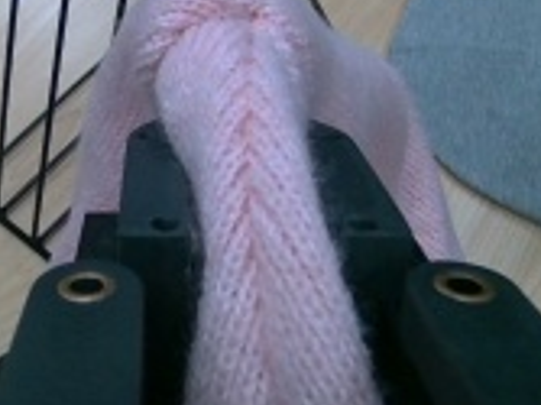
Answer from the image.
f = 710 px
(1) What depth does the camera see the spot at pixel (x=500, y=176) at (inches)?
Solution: Maybe 15.7 inches.
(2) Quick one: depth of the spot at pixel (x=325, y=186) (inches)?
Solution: 3.7 inches, roughly.
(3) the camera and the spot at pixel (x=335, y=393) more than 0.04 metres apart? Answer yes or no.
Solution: Yes
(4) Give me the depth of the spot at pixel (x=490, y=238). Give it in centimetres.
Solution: The spot at pixel (x=490, y=238) sits about 38.7 centimetres away.
